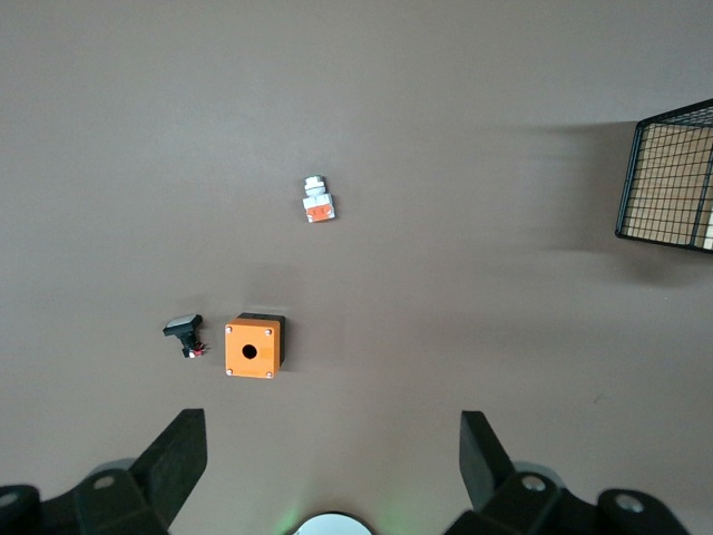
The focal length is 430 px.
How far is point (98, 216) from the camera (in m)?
0.661
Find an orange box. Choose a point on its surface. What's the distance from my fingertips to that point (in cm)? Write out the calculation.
Where the fingertips would meet: pixel (332, 435), depth ≈ 16.4 cm
Orange box: pixel (253, 334), depth ≈ 61.0 cm
Ahead = object depth - fingertip depth = 61.0 - 16.4 = 44.6 cm
Right of the fingertips ≈ -14.0 cm
Down from the fingertips ≈ 2.6 cm
Distance = √(ahead² + right² + down²) = √(44.6² + (-14.0)² + 2.6²) = 46.8 cm
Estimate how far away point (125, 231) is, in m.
0.662
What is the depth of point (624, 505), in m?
0.095
